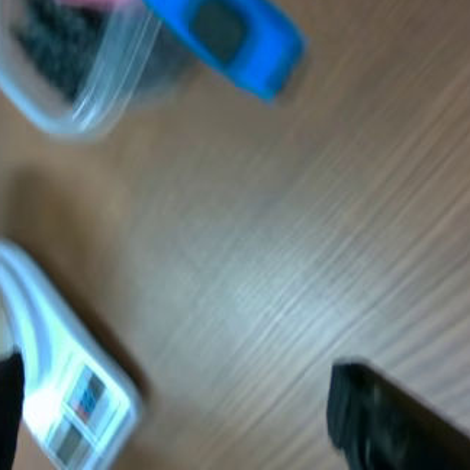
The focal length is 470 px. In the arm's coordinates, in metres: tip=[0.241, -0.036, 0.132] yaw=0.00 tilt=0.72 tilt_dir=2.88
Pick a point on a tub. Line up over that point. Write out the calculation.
Tub: at (38, 86)
Where the gripper would land: (403, 224)
Error right in the image ≈ -0.172 m
Error up in the image ≈ 0.056 m
Image right, in the arm's axes = (cos(yaw), sin(yaw)) = (cos(0.00), sin(0.00)) = (1.000, 0.000)
Image up, in the arm's axes = (-sin(yaw), cos(yaw)) = (0.000, 1.000)
Move = error right × image right + error up × image up = -0.172 × (1.000, 0.000) + 0.056 × (0.000, 1.000) = (-0.172, 0.056) m
Goal = tip + move = (0.241, -0.036) + (-0.172, 0.056) = (0.069, 0.020) m
Length of the move = √((-0.172)² + 0.056²) = 0.181 m
Already lined up (within 0.02 m)? 0.181 ≥ 0.02, so no
